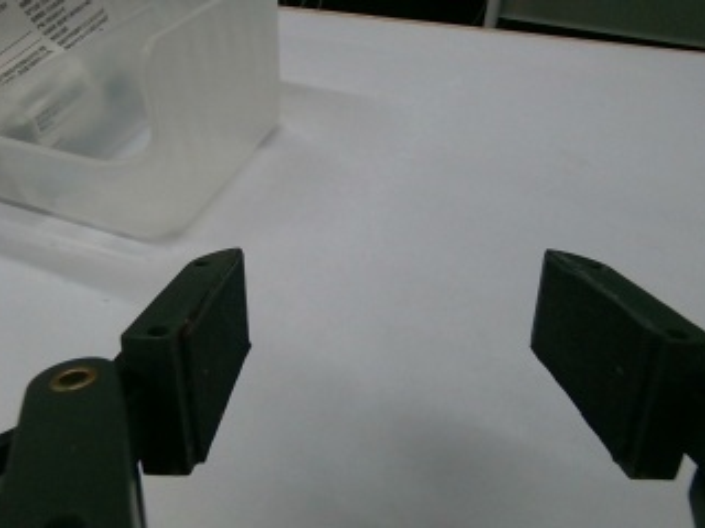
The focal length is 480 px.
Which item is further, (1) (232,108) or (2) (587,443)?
(1) (232,108)

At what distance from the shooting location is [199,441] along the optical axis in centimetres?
7.4

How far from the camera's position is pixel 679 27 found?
135.4 centimetres

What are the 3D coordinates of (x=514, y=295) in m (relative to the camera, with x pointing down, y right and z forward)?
(0.014, 0.069, 0.205)

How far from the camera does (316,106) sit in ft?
1.039

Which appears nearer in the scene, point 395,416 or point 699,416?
point 699,416

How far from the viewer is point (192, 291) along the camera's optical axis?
0.272 feet

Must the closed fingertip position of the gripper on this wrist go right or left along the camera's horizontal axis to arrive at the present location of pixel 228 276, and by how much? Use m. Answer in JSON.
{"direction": "left", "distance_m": 0.031}

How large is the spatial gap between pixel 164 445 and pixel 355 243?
16.4cm

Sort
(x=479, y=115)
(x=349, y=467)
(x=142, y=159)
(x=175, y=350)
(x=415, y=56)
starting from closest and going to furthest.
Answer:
1. (x=175, y=350)
2. (x=349, y=467)
3. (x=142, y=159)
4. (x=479, y=115)
5. (x=415, y=56)

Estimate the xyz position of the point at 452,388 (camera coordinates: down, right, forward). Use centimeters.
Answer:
(4.6, 3.7, 17.6)

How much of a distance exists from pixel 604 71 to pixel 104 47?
32.8 cm

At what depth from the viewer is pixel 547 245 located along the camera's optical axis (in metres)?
0.225

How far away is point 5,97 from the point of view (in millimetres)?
217

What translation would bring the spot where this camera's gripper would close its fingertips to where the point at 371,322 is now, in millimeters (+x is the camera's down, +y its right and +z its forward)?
(17, 0, 84)

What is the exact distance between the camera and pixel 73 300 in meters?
0.208

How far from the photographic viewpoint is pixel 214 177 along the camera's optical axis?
243mm

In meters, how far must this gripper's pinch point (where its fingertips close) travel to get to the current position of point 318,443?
0.077

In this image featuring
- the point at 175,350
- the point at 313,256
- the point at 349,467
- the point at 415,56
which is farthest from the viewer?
the point at 415,56

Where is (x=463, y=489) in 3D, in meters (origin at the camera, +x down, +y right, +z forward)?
(0.072, 0.035, 0.152)

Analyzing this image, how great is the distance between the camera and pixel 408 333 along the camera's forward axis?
0.633 ft

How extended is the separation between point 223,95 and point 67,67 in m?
0.088

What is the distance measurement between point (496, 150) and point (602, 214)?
0.070 meters

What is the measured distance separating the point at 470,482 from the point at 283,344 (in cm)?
8.4

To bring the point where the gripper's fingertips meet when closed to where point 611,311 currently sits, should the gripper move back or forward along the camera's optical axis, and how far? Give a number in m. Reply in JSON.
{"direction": "back", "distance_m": 0.033}

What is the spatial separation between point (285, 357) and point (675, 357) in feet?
0.460

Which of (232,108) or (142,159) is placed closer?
(142,159)
